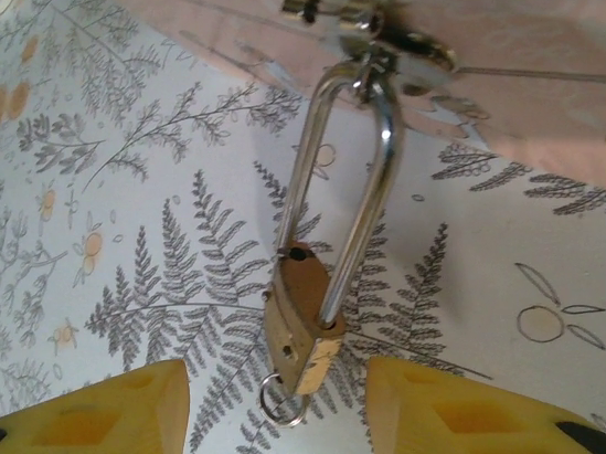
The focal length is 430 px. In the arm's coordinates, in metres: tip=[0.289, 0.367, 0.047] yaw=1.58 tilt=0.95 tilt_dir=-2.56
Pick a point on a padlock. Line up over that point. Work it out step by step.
Padlock: at (303, 323)
Spot straight below the gripper: (306, 379)
Offset right in the picture ~ 0.004 m
Offset up in the picture ~ 0.012 m
Picture right, in the arm's axes = (cos(yaw), sin(yaw)) = (cos(1.58), sin(1.58)) = (-0.009, 1.000)
Picture up, in the arm's axes = (-sin(yaw), cos(yaw)) = (-1.000, -0.009)
Move = offset right * picture right + offset up * picture up = 0.004 * (-0.009, 1.000) + 0.012 * (-1.000, -0.009) = (-0.012, 0.004) m
New position = tip + move = (0.289, 0.367) + (-0.012, 0.004) = (0.277, 0.371) m
Distance to move = sqrt((-0.012)**2 + 0.004**2) = 0.013 m
Lined up already (within 0.02 m)? 0.013 < 0.02, so yes
